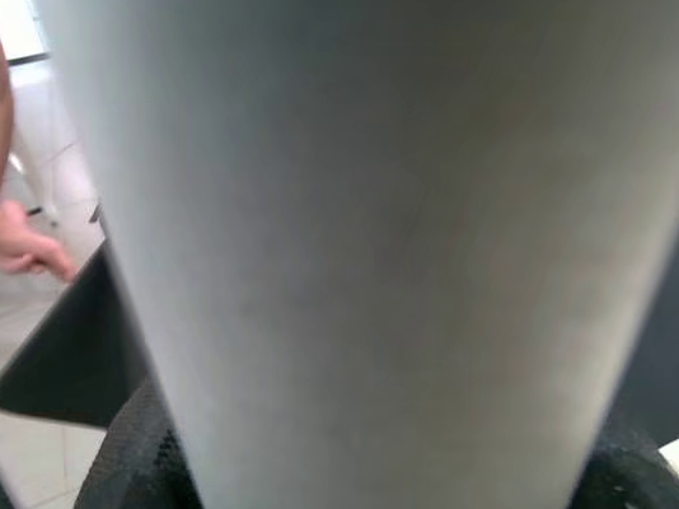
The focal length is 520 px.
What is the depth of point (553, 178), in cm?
4.2
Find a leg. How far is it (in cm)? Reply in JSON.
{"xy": [371, 222], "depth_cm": 4.5}
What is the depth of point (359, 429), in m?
0.056
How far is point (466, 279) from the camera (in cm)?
4.6
